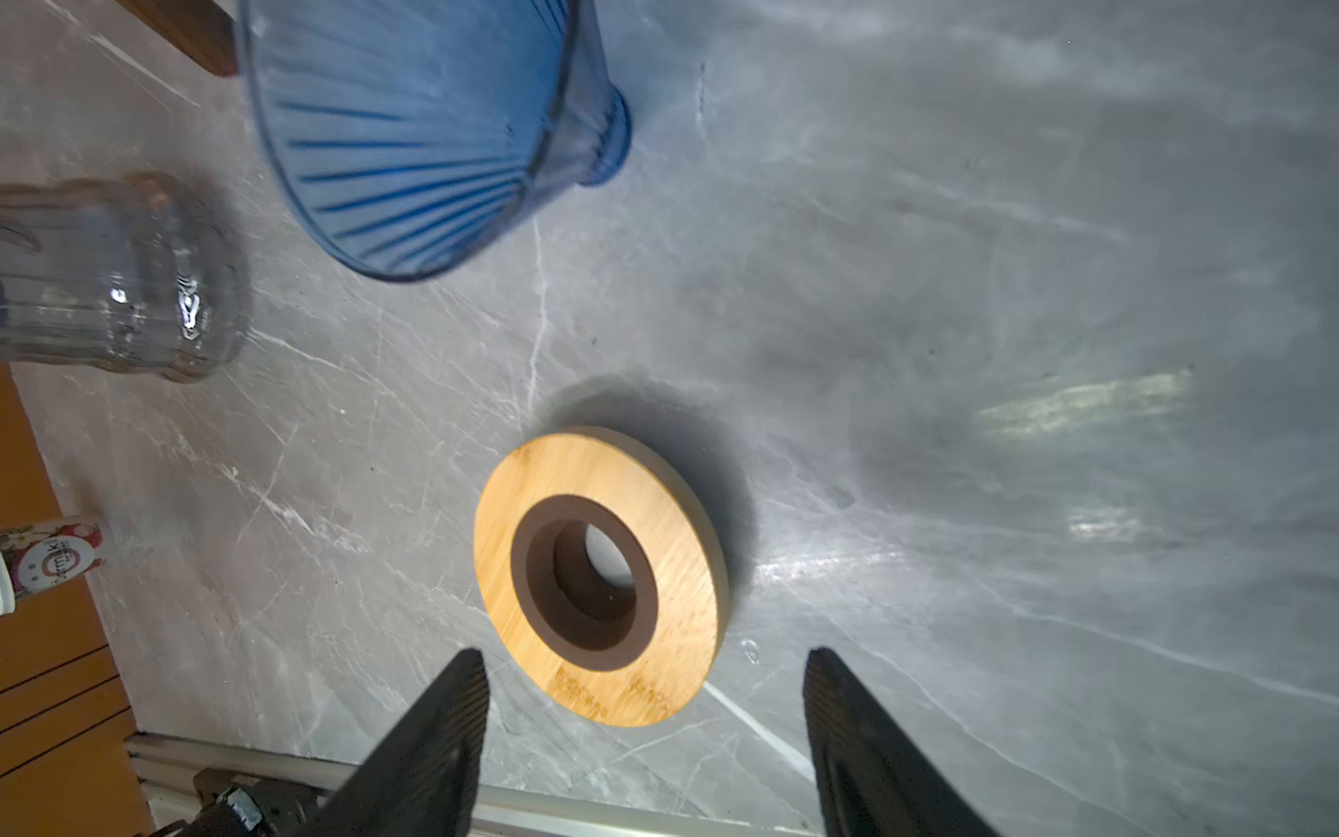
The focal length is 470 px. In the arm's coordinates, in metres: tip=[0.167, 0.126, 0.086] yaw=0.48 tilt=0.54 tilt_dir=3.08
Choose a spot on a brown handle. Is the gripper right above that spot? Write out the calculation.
Brown handle: pixel (197, 33)
Spot straight below the gripper: (751, 520)
Gap right in the picture ≈ -0.202 m
Gap up in the picture ≈ 0.163 m
Picture right, in the arm's axes = (cos(yaw), sin(yaw)) = (cos(0.48), sin(0.48)) = (0.887, 0.462)
Picture up, in the arm's axes = (-sin(yaw), cos(yaw)) = (-0.462, 0.887)
Move = gap right × picture right + gap up × picture up = -0.202 × (0.887, 0.462) + 0.163 × (-0.462, 0.887) = (-0.254, 0.051) m
New position = tip + move = (0.167, 0.126) + (-0.254, 0.051) = (-0.087, 0.177) m
Length of the move = √((-0.254)² + 0.051²) = 0.259 m
Lined up (within 0.02 m)? 0.259 ≥ 0.02, so no
